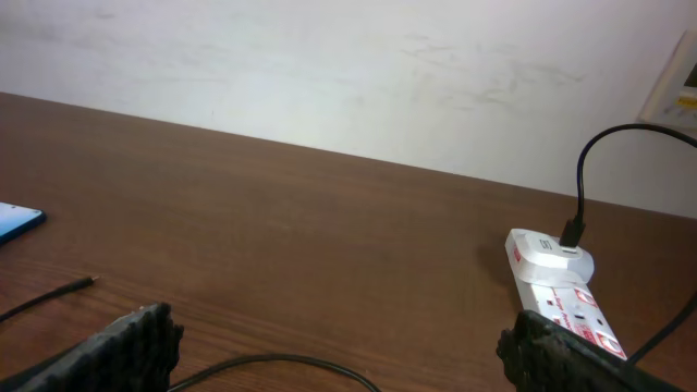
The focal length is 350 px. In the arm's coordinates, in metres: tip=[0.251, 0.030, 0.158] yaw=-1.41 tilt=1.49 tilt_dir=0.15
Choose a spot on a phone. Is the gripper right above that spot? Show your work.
Phone: pixel (20, 218)
Going straight down, the gripper lands: below the picture
Gap right in the picture ≈ -0.330 m
Gap up in the picture ≈ 0.244 m
Picture right, in the arm's axes = (cos(yaw), sin(yaw)) = (cos(-1.41), sin(-1.41)) = (0.160, -0.987)
Picture up, in the arm's axes = (-sin(yaw), cos(yaw)) = (0.987, 0.160)
Move = gap right × picture right + gap up × picture up = -0.330 × (0.160, -0.987) + 0.244 × (0.987, 0.160) = (0.188, 0.365) m
Target = tip + move = (0.251, 0.030) + (0.188, 0.365) = (0.439, 0.395) m
Length of the move = √(0.188² + 0.365²) = 0.411 m
Lined up (within 0.02 m)? 0.411 ≥ 0.02, so no
